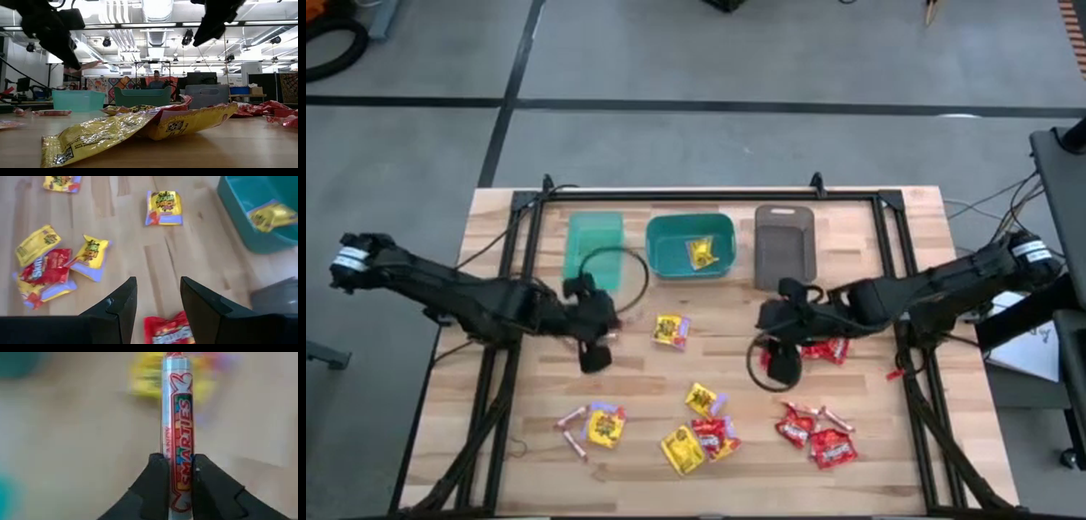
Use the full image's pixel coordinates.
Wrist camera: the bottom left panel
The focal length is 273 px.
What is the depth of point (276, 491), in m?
0.209
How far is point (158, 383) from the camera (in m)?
0.225
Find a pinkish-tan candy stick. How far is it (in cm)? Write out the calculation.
Location: (178, 425)
Opposite edges: (161, 442), (193, 441)
Apparent size = sqrt((193 - 161)^2 + (442 - 441)^2) = 32 px
Physical size: about 1.2 cm
Depth = focal length * physical size / apparent size = 273 * 1.2 / 32 = 10.2 cm
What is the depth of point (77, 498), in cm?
21.7
